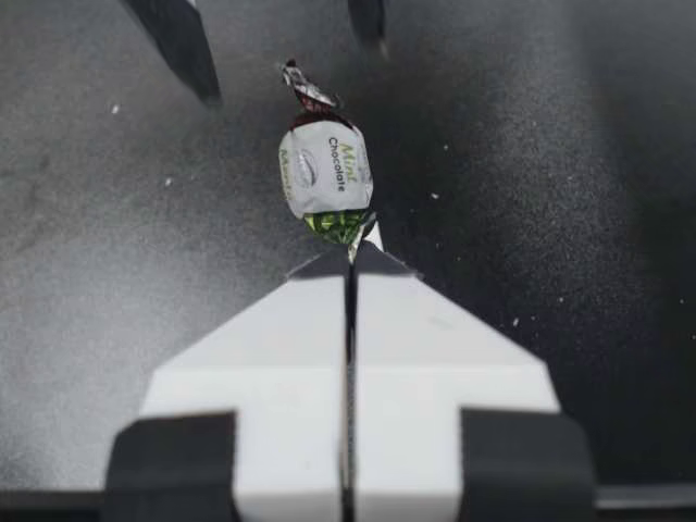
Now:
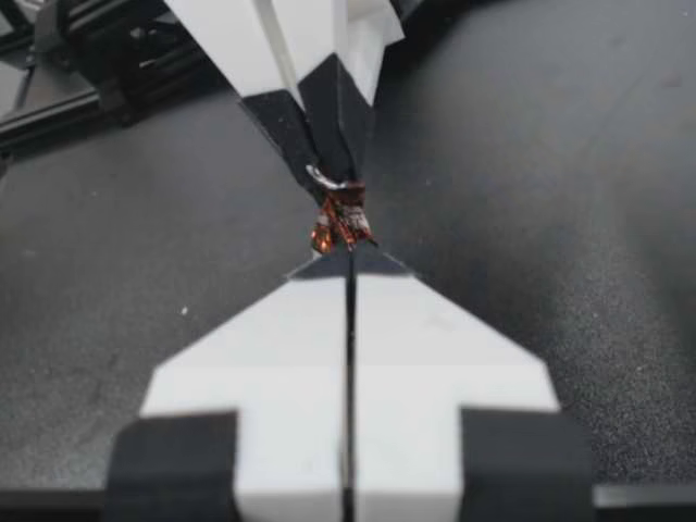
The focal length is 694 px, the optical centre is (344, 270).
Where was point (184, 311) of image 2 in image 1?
[115, 110]
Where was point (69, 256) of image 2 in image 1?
out of view
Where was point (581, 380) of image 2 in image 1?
[512, 189]
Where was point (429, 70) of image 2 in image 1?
out of view
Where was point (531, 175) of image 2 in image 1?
out of view
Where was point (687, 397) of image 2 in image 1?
[606, 207]
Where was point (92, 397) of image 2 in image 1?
[29, 201]
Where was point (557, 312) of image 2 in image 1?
[495, 121]
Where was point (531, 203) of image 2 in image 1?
out of view
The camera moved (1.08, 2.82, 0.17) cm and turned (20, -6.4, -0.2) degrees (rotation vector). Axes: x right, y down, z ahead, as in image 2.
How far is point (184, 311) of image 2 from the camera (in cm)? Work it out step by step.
Match in image 1: (115, 110)
Lens distortion: small
Corrected for the turn = (115, 110) rotated by (-20, 6.4, 0.2) degrees = (202, 356)
Disparity in y = 356 − 311 = 45 px
Pixels from centre = 356 − 270 = 86 px
Depth = (focal length × move down − pixels from centre × move ahead) ÷ disparity = (694 × 2.82 − 86 × 0.17) ÷ 45 = (1957.08 − 14.62) ÷ 45 = 1942.46 ÷ 45 = 43.2 cm
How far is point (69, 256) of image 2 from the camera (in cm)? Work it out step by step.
Match in image 1: out of view, so can't triangulate
Depth by eye ≈ 49.8 cm
